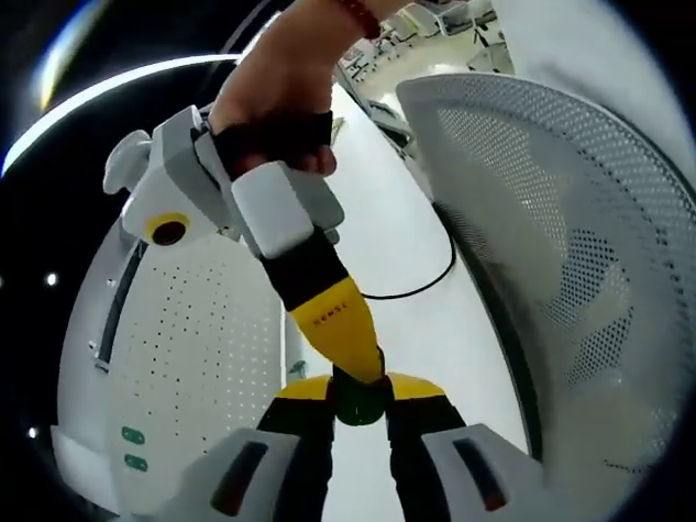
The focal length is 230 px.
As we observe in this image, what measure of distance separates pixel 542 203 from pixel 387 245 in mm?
255

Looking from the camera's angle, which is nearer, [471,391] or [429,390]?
[429,390]

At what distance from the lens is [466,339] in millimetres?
211

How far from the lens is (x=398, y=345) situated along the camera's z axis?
0.904 feet

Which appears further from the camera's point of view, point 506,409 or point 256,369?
point 256,369

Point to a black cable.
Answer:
[433,282]

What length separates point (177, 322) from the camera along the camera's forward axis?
1.148 feet

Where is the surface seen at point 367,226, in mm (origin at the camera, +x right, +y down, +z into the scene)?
(35, -61, 415)

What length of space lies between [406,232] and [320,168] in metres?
0.225

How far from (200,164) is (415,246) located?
11.06 inches

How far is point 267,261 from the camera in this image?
7.4cm

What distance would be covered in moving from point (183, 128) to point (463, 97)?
0.194m

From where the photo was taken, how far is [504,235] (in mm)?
180

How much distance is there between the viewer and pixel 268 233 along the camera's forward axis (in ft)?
0.235

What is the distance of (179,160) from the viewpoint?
0.079 m

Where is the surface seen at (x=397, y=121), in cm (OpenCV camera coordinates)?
(21.4, -62.1, 88.1)

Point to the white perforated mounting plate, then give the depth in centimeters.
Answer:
(195, 361), 33.7 centimeters

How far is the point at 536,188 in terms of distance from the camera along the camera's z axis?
0.115 m

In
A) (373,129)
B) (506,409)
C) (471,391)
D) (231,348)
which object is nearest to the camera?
(506,409)
